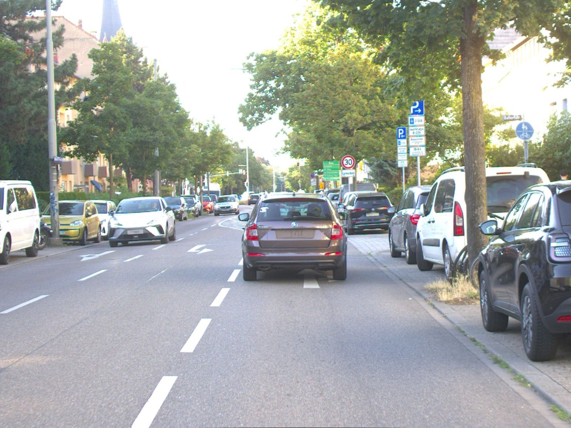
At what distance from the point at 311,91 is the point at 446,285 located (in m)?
42.1

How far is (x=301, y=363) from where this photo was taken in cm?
1081

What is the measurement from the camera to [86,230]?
1558 inches

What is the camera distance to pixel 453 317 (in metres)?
14.6

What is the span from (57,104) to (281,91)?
2141cm

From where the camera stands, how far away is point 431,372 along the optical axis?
10356mm

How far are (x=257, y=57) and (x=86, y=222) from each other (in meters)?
24.6

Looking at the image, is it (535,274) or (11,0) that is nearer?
(535,274)

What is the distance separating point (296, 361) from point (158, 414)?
106 inches

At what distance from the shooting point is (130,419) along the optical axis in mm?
8207

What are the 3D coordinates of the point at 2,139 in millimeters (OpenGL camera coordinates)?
(-10646, 2793, -46088)

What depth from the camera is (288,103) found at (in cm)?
6230

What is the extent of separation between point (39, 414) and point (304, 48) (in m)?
51.5

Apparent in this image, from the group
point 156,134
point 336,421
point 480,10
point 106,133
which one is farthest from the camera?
point 156,134

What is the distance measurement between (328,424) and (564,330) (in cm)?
276

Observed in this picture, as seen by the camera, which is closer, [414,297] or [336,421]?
[336,421]

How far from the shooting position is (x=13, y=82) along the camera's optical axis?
40.1 meters

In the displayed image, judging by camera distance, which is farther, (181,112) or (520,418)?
(181,112)

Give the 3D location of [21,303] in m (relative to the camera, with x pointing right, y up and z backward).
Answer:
(-3.80, -1.28, -17.64)

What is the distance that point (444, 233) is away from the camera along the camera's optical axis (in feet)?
66.7

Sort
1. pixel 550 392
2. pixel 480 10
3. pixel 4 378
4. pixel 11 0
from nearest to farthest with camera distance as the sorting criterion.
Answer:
pixel 550 392 → pixel 4 378 → pixel 480 10 → pixel 11 0

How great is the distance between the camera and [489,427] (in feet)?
25.9

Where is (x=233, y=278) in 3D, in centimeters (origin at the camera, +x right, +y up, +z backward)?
(-89, -110, -2102)
